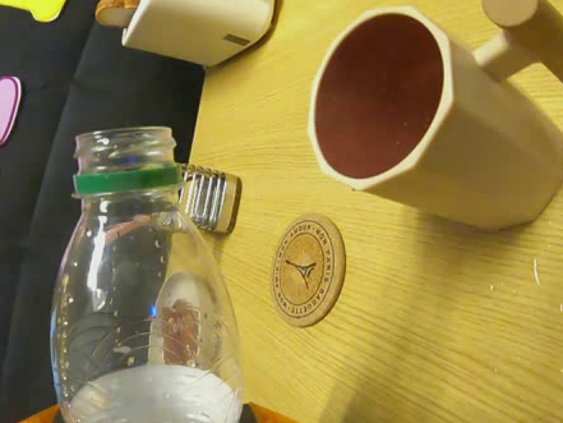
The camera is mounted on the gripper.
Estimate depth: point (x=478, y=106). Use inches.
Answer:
Depth: 4.7 inches.
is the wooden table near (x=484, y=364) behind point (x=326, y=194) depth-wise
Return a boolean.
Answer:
False
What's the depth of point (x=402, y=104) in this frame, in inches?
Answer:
Looks like 7.3 inches.
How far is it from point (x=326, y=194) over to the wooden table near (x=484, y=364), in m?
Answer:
Somewhere around 0.189 meters.
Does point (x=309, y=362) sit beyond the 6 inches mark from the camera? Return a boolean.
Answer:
True
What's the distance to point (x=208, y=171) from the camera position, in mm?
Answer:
The depth is 438 millimeters.
